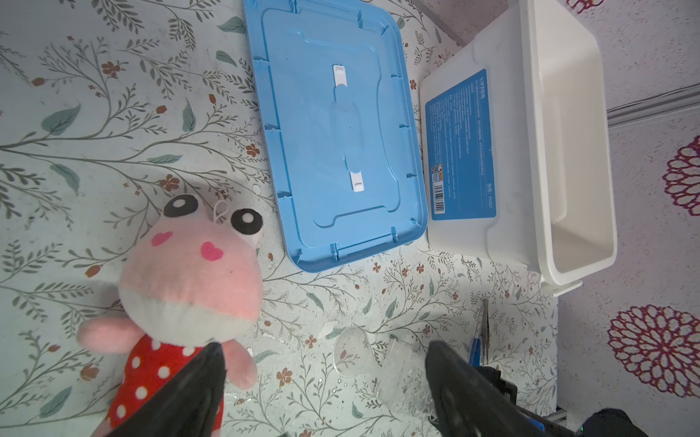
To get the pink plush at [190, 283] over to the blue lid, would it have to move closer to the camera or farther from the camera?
farther
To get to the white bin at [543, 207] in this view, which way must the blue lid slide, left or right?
right
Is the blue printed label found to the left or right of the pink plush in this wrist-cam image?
right
